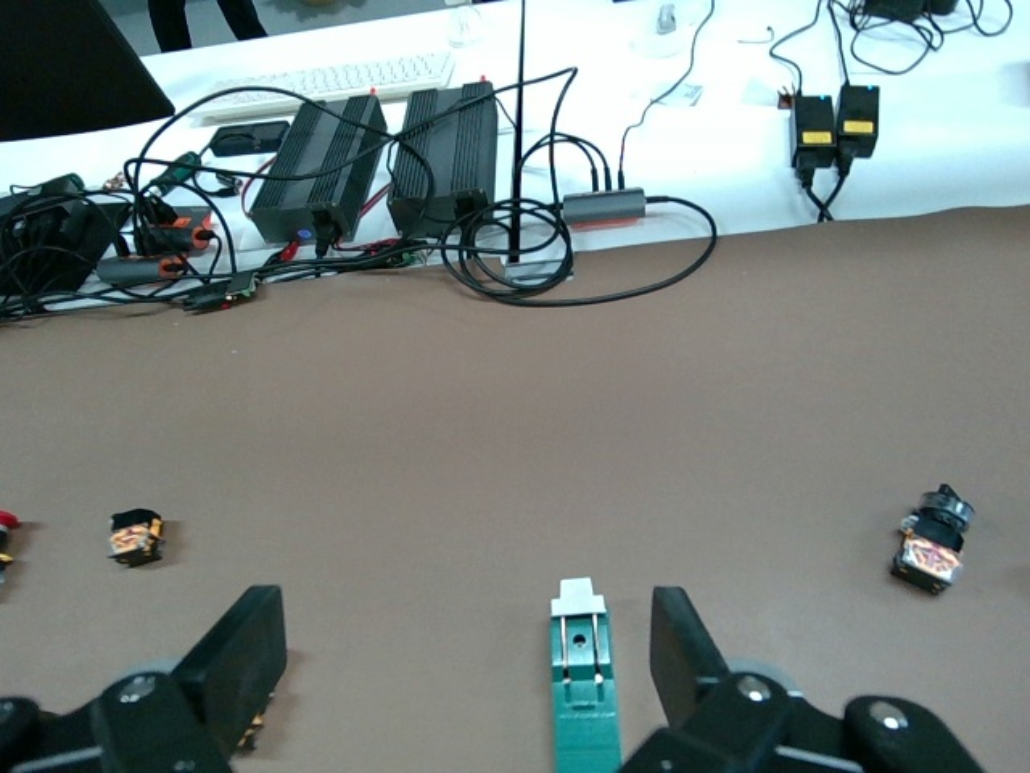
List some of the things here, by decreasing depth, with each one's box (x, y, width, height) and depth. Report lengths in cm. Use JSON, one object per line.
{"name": "white keyboard", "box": [192, 52, 262, 69], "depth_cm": 98.0}
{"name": "small black electrical component", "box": [837, 85, 43, 74], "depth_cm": 74.5}
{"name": "small black electrical component", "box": [792, 93, 45, 79], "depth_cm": 74.5}
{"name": "small black electrical component", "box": [183, 271, 75, 41], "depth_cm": 73.6}
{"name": "black monitor", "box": [0, 0, 175, 142], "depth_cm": 69.1}
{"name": "small black electrical component", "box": [109, 509, 55, 58], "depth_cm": 54.9}
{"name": "small black electrical component", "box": [892, 483, 83, 111], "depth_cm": 43.4}
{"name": "teal plastic clamp", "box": [550, 578, 73, 195], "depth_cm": 40.7}

